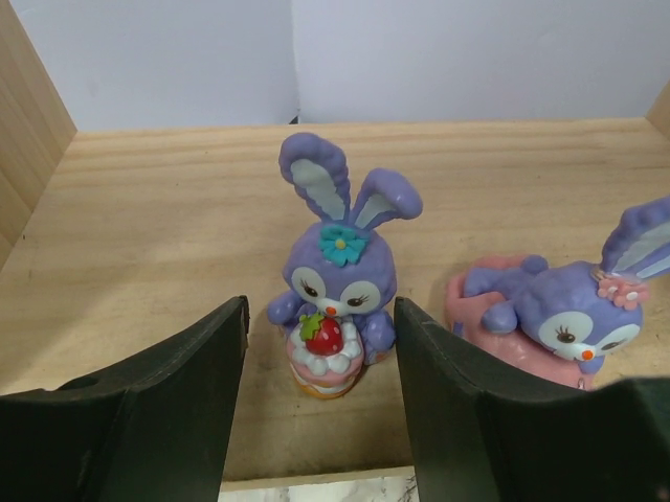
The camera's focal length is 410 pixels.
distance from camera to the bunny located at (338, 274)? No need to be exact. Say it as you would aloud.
twelve centimetres
